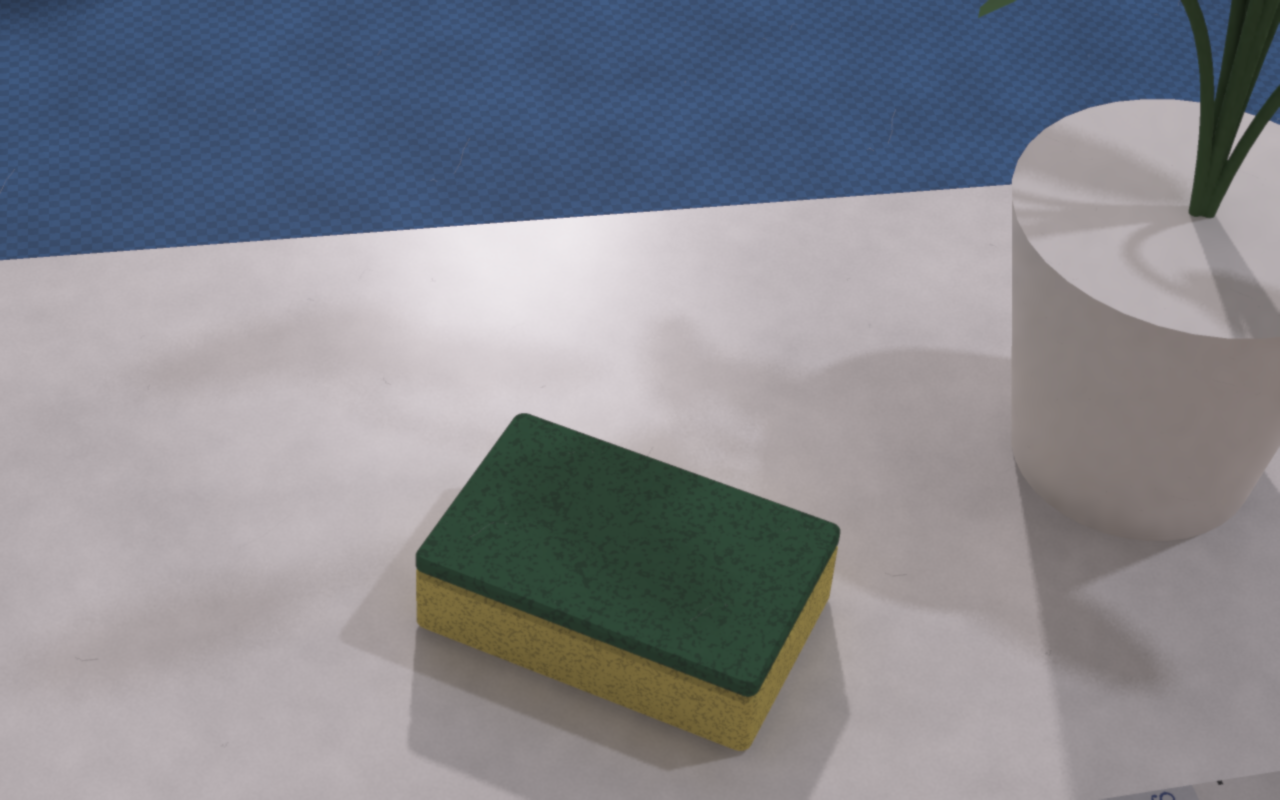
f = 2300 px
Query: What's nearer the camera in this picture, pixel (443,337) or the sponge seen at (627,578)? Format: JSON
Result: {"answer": "sponge seen at (627,578)"}
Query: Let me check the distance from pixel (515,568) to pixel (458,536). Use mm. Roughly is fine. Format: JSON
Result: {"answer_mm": 20}
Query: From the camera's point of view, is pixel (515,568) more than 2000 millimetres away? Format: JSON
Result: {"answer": false}
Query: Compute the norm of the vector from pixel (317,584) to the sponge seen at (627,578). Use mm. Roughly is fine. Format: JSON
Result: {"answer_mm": 98}
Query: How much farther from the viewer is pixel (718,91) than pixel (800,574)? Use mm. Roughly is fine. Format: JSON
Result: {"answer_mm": 1320}
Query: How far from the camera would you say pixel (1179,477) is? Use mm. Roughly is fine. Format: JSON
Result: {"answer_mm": 690}
